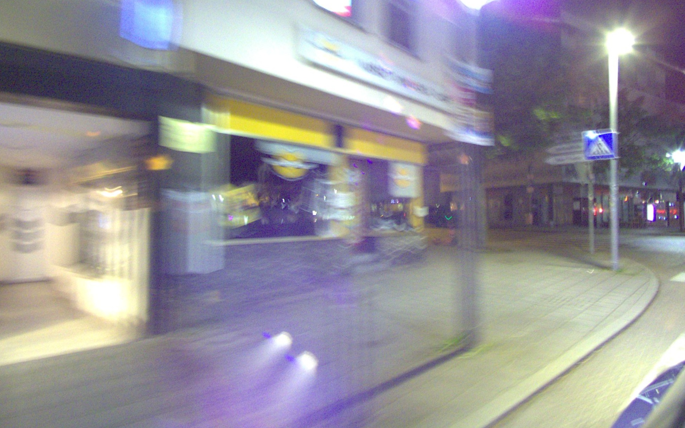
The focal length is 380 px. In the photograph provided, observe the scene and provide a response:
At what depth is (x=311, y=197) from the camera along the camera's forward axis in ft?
24.8

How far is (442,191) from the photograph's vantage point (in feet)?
143

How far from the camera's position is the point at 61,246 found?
9208 millimetres

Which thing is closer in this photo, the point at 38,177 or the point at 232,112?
the point at 232,112

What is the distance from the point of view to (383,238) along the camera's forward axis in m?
9.10

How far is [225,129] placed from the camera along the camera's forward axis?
20.6ft

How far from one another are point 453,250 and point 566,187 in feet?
72.5

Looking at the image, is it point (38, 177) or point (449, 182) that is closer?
point (38, 177)

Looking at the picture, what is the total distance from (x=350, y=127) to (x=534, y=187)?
68.3 feet

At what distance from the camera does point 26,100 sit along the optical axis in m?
3.74

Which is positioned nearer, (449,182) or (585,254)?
(585,254)

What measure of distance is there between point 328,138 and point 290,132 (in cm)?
96

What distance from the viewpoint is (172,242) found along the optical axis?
459 centimetres

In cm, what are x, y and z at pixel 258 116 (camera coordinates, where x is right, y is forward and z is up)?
(-148, 674, 166)

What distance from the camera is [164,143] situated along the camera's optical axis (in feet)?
18.4

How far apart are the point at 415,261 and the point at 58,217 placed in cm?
875

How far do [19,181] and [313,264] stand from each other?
6719 mm

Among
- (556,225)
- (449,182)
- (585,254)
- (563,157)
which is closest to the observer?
(585,254)

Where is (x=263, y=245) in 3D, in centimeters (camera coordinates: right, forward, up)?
(-139, 673, -52)

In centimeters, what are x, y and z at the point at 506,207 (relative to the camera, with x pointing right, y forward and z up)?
(1393, 3267, 57)

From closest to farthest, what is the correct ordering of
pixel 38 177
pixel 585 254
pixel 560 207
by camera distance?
pixel 38 177, pixel 585 254, pixel 560 207

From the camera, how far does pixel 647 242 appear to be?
1541cm

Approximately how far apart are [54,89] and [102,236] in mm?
2686
